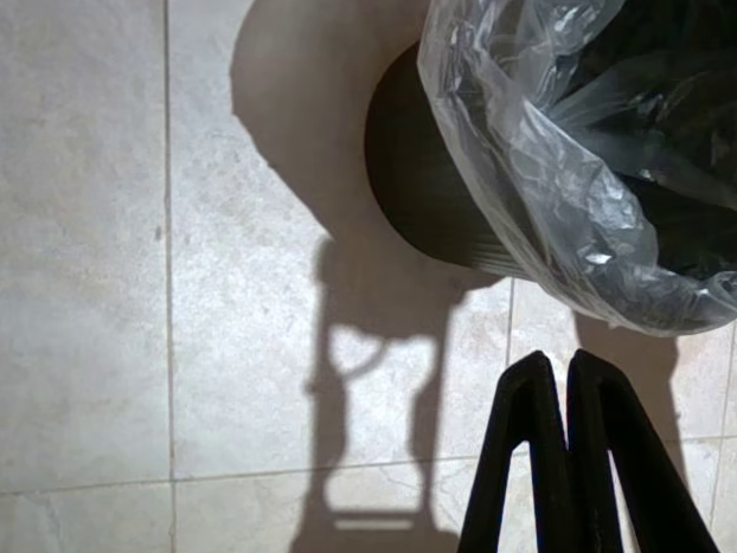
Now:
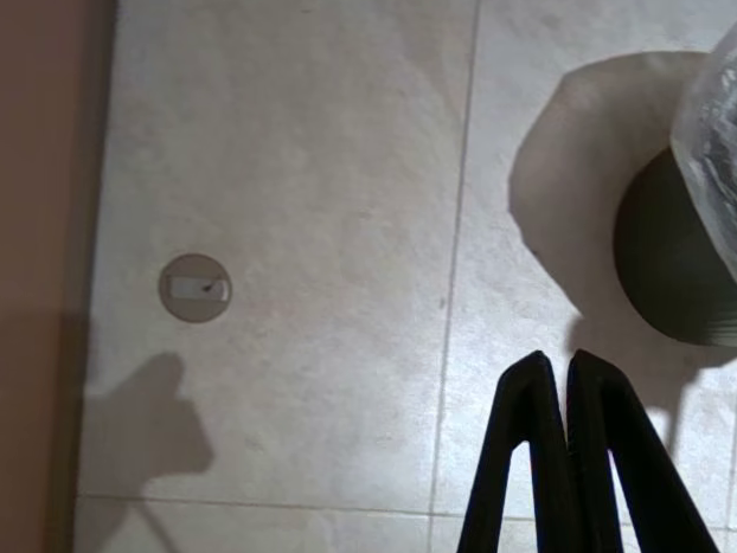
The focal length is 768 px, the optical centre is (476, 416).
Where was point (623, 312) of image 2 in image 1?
[381, 232]
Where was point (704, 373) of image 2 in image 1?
[472, 295]
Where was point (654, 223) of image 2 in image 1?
[407, 139]
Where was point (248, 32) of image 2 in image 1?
out of view
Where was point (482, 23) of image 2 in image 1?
out of view
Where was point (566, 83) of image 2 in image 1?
out of view
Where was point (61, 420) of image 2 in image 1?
out of view
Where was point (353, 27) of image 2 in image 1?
out of view
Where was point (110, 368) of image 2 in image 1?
out of view
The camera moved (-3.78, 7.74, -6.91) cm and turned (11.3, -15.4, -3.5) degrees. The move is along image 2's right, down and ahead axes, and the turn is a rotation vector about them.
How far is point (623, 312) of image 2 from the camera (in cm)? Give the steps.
In image 1: (381, 232)
Lens distortion: small
Without the rotation = (381, 232) rotated by (-11.3, 15.4, 3.5) degrees = (596, 388)
Shift in y = 388 - 312 = 76 px
Pixels from centre = 388 - 416 = -28 px
Depth = (focal length · move down - pixels from centre · move ahead) / shift = (768 · 7.74 - (-28) · (-6.91)) / 76 = (5944.32 - 193.48) / 76 = 5750.84 / 76 = 75.7 cm
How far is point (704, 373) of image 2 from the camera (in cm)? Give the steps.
In image 1: (472, 295)
Lens distortion: small
Without the rotation = (472, 295) rotated by (-11.3, 15.4, 3.5) degrees = (686, 453)
Shift in y = 453 - 373 = 80 px
Pixels from centre = 453 - 416 = 37 px
Depth = (focal length · move down - pixels from centre · move ahead) / shift = (768 · 7.74 - 37 · (-6.91)) / 80 = (5944.32 - (-255.67)) / 80 = 6199.99 / 80 = 77.5 cm
